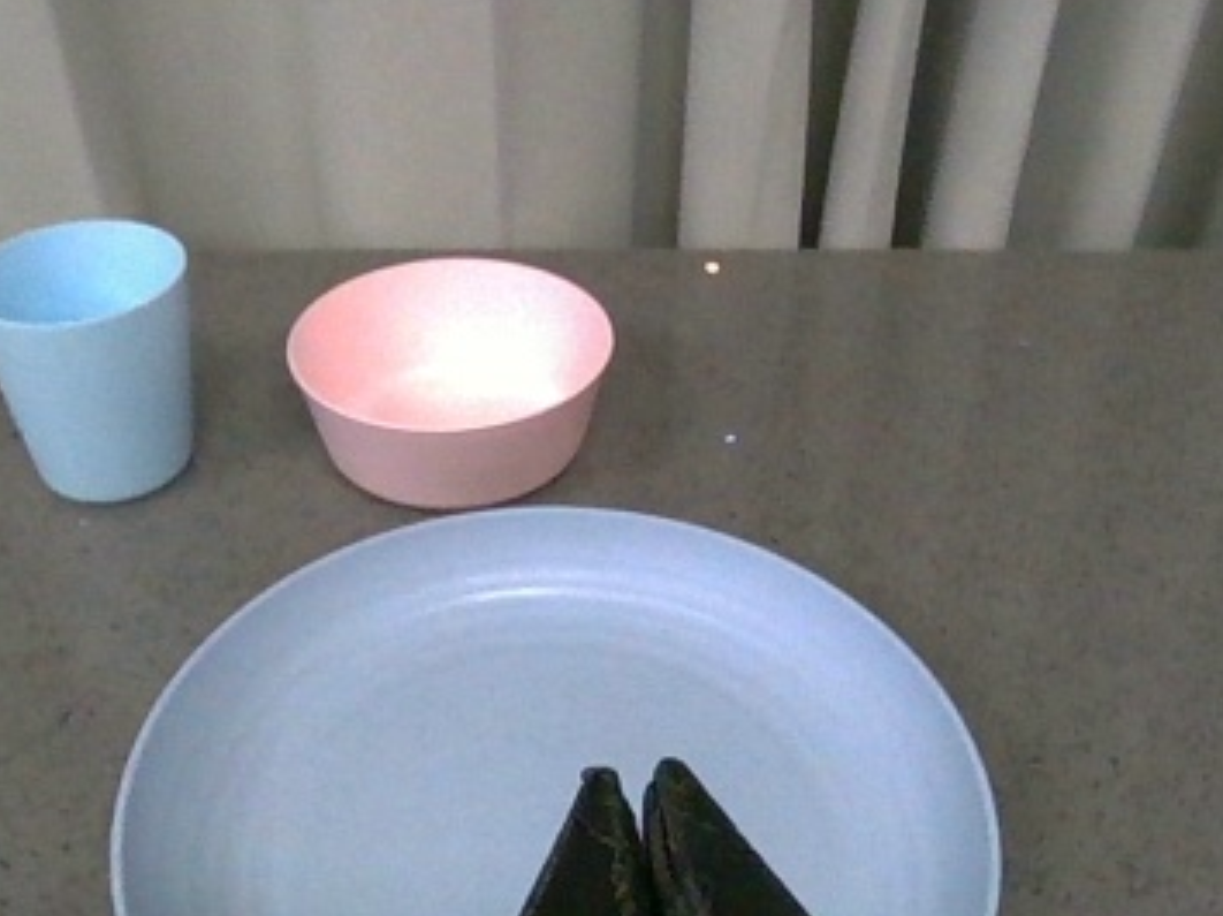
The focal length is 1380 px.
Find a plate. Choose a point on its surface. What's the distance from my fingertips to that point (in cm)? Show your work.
Where the fingertips would meet: at (630, 802), depth ≈ 10.0 cm
Plate: at (350, 779), depth ≈ 39.0 cm
Forward = object depth − fingertip depth = 39.0 − 10.0 = 29.0 cm
Right of the fingertips ≈ -5.6 cm
Down from the fingertips ≈ 5.9 cm
Total distance = √(forward² + right² + down²) = √(29.0² + (-5.6)² + 5.9²) = 30.1 cm
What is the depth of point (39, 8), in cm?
59.0
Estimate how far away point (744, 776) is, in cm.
38.6
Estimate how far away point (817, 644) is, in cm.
40.5
